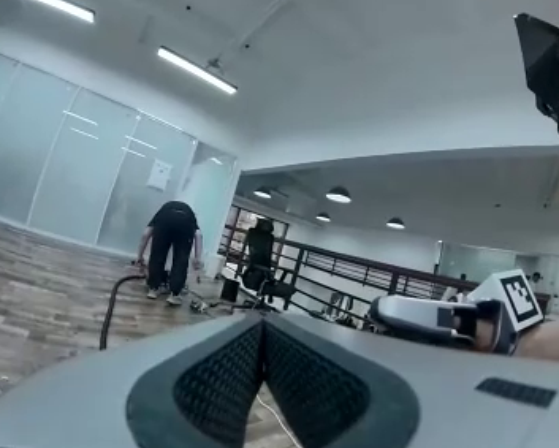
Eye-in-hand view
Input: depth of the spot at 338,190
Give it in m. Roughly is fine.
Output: 5.1 m from the camera.
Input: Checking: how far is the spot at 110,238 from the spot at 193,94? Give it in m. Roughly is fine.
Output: roughly 3.1 m
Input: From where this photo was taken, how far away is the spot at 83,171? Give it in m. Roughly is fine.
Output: Its depth is about 3.1 m.
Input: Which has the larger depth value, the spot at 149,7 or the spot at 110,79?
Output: the spot at 110,79
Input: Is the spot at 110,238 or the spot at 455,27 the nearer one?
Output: I'd say the spot at 455,27.
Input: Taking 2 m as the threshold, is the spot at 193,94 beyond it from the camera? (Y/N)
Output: Y
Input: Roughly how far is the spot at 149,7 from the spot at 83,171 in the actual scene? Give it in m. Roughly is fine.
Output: Roughly 2.8 m.
